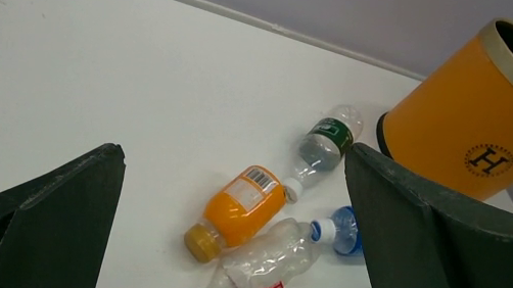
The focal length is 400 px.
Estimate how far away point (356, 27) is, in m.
0.872
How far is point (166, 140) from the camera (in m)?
0.513
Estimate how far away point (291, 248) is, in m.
0.425
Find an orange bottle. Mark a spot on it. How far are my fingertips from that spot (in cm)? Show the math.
Where the fingertips would meet: at (234, 148), depth ≈ 14.9 cm
Orange bottle: at (252, 198), depth ≈ 43.5 cm
Forward = object depth − fingertip depth = 43.5 − 14.9 = 28.6 cm
Right of the fingertips ≈ 0.9 cm
Down from the fingertips ≈ 8.6 cm
Distance = √(forward² + right² + down²) = √(28.6² + 0.9² + 8.6²) = 29.9 cm
